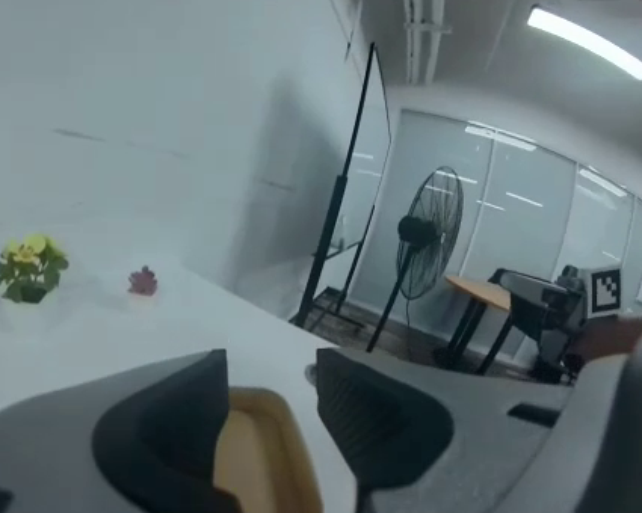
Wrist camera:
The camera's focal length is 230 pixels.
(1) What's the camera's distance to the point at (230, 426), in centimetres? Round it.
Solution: 23cm
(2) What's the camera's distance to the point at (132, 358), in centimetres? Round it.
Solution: 25cm
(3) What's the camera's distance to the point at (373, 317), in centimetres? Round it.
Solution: 263cm
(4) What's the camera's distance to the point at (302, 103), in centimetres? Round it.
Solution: 93cm
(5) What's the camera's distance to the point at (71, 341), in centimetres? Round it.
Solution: 21cm
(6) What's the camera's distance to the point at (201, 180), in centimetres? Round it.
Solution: 56cm
